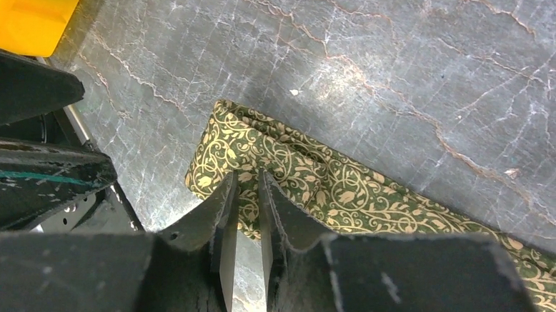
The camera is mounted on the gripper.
Quick check: fingertips to the yellow tray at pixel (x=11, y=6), along the approach axis, how far? 12.8 centimeters.
Camera view: the yellow tray left or right of the gripper? Left.
